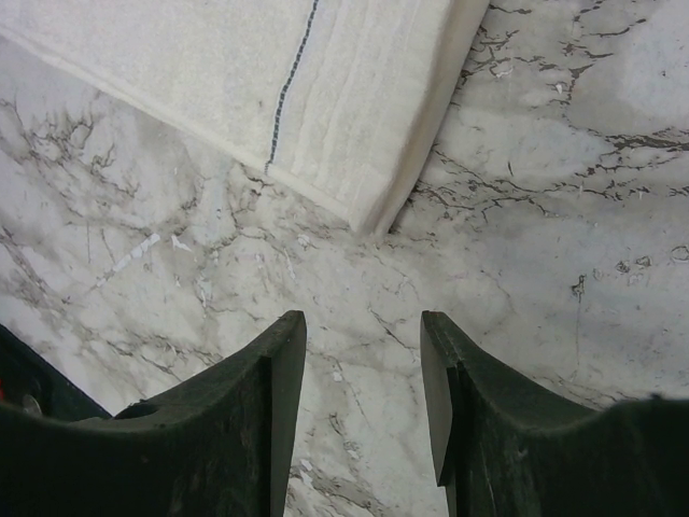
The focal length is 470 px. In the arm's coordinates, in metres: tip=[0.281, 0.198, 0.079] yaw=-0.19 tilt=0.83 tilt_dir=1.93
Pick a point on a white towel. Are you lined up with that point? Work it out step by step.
White towel: at (307, 81)
Spot straight below the gripper: (443, 277)
Error right in the image ≈ -0.068 m
Error up in the image ≈ 0.088 m
Image right, in the arm's axes = (cos(yaw), sin(yaw)) = (cos(-0.19), sin(-0.19)) = (0.982, -0.189)
Image up, in the arm's axes = (-sin(yaw), cos(yaw)) = (0.189, 0.982)
Move = error right * image right + error up * image up = -0.068 * (0.982, -0.189) + 0.088 * (0.189, 0.982) = (-0.050, 0.099) m
New position = tip + move = (0.281, 0.198) + (-0.050, 0.099) = (0.231, 0.297) m
Distance to move = sqrt((-0.050)^2 + 0.099^2) = 0.111 m
Lined up (within 0.02 m)? 0.111 >= 0.02, so no
